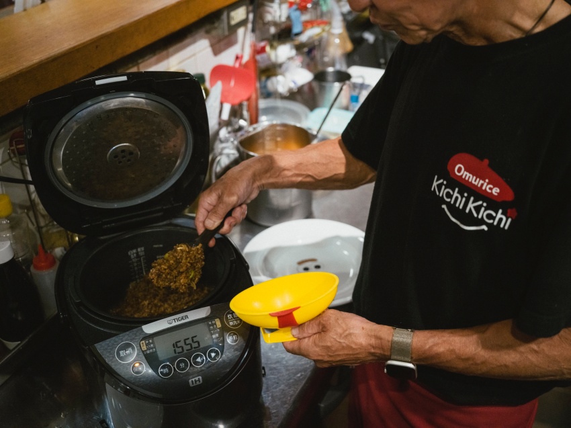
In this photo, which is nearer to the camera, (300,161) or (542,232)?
(542,232)

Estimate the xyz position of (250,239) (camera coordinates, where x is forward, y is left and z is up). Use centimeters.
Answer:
(147, 10, -8)

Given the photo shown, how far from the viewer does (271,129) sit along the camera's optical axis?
1.62m

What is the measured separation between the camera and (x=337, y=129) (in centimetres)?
199

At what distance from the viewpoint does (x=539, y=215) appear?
2.45ft

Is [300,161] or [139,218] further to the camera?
[300,161]

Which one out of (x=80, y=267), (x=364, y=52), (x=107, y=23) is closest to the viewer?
(x=80, y=267)

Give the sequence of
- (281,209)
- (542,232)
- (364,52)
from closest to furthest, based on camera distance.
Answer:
(542,232)
(281,209)
(364,52)

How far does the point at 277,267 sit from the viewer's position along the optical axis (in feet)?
4.45

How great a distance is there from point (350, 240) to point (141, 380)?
788mm

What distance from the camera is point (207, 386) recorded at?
0.79 meters

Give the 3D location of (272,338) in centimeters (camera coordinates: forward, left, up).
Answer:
(87, 2, -22)

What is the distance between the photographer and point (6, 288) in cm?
100

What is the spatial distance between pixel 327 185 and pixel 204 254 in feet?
1.22

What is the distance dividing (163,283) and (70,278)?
174mm

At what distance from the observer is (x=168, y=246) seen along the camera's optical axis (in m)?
1.07

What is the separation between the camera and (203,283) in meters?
1.09

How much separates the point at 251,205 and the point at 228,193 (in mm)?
410

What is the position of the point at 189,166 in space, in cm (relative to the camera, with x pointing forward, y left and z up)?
(103, 20, 10)

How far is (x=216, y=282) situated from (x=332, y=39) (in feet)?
5.69

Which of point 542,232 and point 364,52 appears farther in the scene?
point 364,52

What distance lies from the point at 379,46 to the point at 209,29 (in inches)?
54.2

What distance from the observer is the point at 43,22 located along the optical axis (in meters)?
1.15
